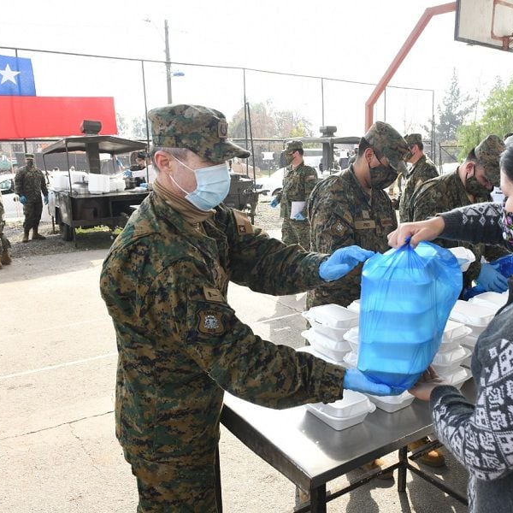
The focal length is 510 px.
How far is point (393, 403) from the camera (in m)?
1.83
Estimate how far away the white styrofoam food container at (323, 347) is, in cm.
199.2
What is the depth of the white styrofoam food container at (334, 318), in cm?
202.3
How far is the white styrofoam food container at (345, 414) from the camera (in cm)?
174.3
